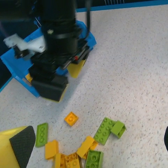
**Must the end effector translate rightward to align with the small orange brick at [71, 118]? (yes/no)**
no

**State whether the green brick at [105, 131] appears left or right of the gripper.**
right

**Distance the end effector must still advance to draw even with the green brick at [105, 131], in mm?**
182 mm

